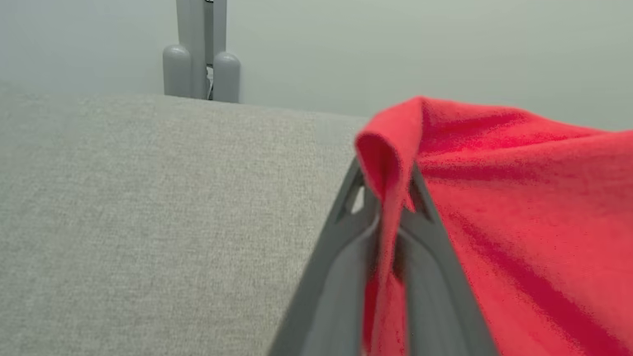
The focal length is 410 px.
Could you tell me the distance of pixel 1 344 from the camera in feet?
0.631

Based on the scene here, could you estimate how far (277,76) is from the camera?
62.9 cm

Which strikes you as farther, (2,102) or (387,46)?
(387,46)

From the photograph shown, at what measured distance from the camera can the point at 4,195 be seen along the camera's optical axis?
0.813 feet

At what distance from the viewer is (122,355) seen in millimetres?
194

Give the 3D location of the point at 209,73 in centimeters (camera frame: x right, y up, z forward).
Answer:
(-16.0, 15.8, 62.3)

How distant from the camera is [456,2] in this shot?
21.08 inches

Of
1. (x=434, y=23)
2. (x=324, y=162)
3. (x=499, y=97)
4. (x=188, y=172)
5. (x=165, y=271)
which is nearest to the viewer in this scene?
(x=165, y=271)

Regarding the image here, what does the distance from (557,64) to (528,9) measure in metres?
0.118

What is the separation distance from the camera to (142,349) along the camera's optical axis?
0.196 metres

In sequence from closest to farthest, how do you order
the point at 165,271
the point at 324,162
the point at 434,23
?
the point at 165,271 < the point at 324,162 < the point at 434,23

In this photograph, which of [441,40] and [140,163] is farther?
[441,40]

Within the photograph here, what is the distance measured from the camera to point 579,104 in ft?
2.120

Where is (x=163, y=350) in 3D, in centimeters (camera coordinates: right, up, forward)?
(-6.8, -7.7, 19.7)

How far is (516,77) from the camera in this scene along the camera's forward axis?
24.26 inches

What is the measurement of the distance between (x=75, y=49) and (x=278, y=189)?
0.471 m

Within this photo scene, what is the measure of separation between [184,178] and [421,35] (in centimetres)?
43.9

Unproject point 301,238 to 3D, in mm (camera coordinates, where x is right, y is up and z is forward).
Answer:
(-8, -35, 247)

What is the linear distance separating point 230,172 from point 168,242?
64mm

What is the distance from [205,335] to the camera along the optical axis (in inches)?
7.98

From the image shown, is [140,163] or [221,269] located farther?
[140,163]

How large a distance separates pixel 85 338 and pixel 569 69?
0.700 meters

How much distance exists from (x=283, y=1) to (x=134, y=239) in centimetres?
41.9
